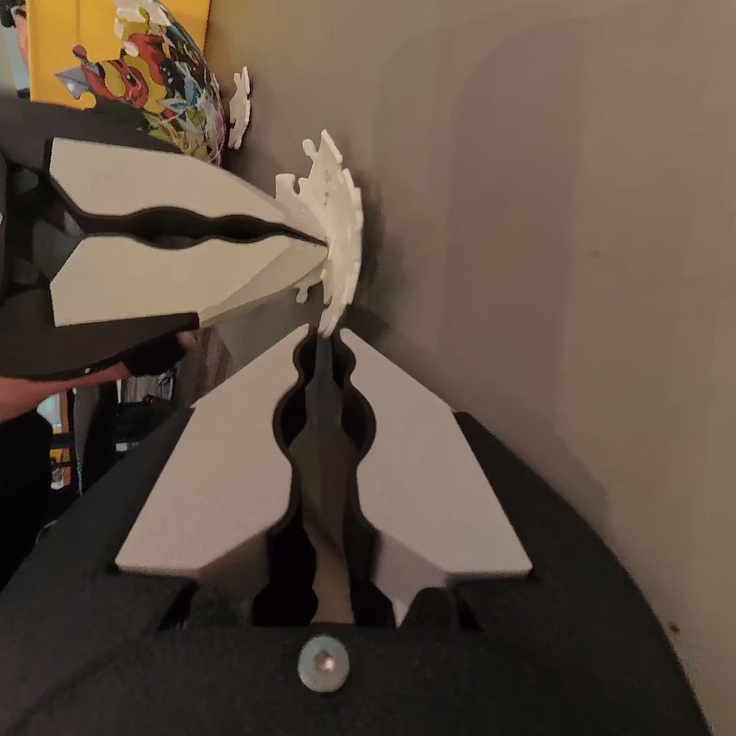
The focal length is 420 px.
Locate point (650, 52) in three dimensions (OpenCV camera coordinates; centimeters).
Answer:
(5.0, -5.6, 8.3)

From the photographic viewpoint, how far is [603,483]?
89 millimetres

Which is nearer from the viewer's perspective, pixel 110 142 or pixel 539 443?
pixel 539 443

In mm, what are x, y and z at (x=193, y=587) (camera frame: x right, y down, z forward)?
(-26, 32, 59)

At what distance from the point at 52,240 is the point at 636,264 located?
0.162 metres

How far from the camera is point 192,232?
14.5 cm

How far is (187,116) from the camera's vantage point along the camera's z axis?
7.95 inches

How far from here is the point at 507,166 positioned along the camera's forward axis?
4.17 inches

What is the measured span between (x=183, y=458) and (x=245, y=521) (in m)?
0.020

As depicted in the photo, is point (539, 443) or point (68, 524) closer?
point (68, 524)

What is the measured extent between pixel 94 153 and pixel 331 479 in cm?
14.1

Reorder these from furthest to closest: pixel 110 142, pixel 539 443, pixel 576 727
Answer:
1. pixel 110 142
2. pixel 539 443
3. pixel 576 727

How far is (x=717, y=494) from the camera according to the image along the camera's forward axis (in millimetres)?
76

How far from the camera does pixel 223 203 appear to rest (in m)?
0.141

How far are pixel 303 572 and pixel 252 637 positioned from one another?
0.148m

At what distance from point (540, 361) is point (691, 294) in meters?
0.029

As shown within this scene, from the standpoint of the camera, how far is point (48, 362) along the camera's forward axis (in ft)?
0.367

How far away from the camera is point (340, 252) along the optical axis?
0.501 ft

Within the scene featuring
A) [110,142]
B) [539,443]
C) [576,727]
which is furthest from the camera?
[110,142]

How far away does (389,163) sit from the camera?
0.139m

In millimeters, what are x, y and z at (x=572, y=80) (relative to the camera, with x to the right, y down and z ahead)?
(41, -59, 94)

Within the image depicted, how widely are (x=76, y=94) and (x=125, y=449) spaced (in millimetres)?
249
